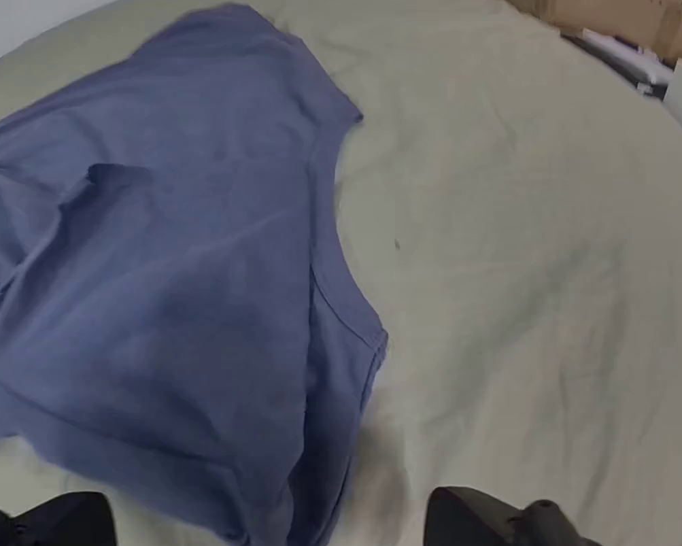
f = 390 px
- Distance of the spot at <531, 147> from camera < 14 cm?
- Nope.
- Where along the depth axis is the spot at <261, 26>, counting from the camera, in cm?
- 41 cm.
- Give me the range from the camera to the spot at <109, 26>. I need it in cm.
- 56 cm.
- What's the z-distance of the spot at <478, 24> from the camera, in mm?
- 428 mm.
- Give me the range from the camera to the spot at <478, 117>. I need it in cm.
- 29 cm.
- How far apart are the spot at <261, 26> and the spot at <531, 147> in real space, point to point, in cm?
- 34 cm.
